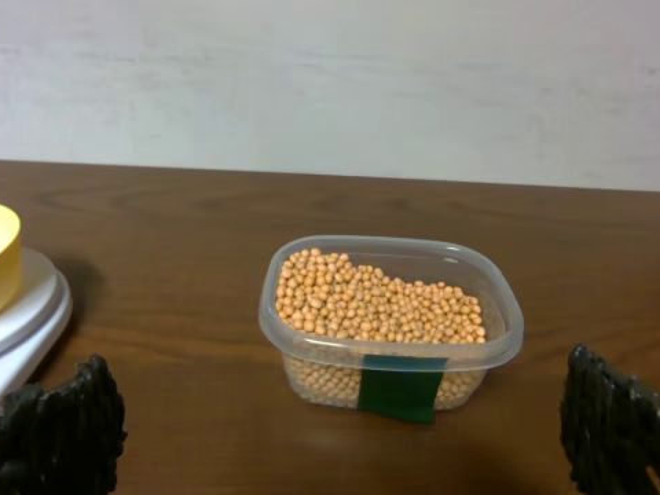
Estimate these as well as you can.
The gap from the gripper tips to the green label at 395,388 is around 7.2 in.
